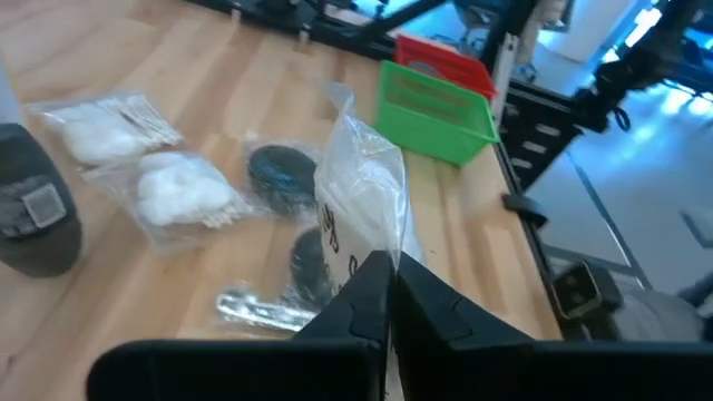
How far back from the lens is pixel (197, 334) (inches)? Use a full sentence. Pixel (197, 334) has a depth from the camera of 9.4 inches.
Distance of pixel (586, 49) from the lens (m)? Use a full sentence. The z-distance from the camera to pixel (586, 49) is 3.684 metres.
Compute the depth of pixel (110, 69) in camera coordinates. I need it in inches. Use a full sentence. Measured from the camera, pixel (110, 69) is 15.6 inches away.
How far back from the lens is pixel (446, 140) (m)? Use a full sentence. The estimated depth of pixel (446, 140) from the camera is 0.436 metres.
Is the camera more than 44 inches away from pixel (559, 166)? yes
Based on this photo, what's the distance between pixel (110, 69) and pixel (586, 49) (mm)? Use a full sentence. distance from pixel (110, 69) to pixel (586, 49) is roughly 4446 millimetres
